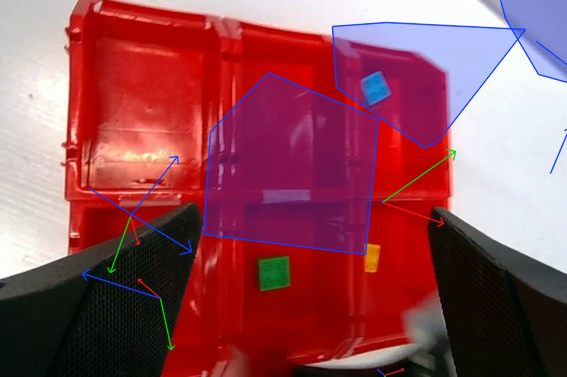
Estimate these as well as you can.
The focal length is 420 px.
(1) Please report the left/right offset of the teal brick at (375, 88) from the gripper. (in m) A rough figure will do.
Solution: Right: 0.06 m
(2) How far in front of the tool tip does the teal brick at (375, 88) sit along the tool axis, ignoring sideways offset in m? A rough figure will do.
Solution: 0.30 m
